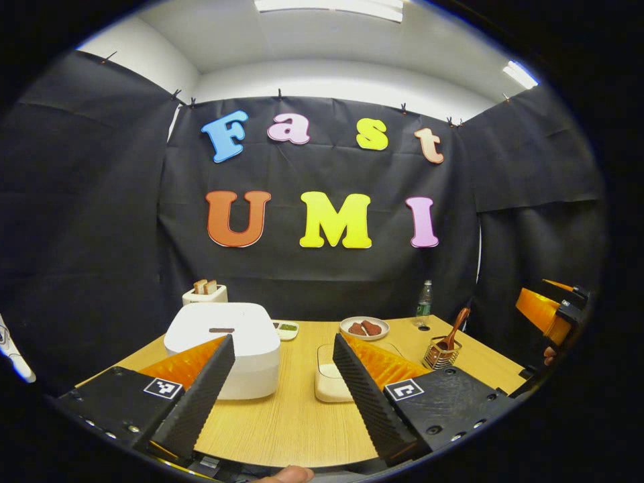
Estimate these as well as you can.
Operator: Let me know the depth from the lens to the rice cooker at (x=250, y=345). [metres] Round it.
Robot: I'd estimate 0.33 metres.
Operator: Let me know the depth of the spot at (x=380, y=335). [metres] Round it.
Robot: I'd estimate 0.70 metres.
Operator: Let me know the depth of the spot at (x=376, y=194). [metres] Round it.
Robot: I'd estimate 1.06 metres.
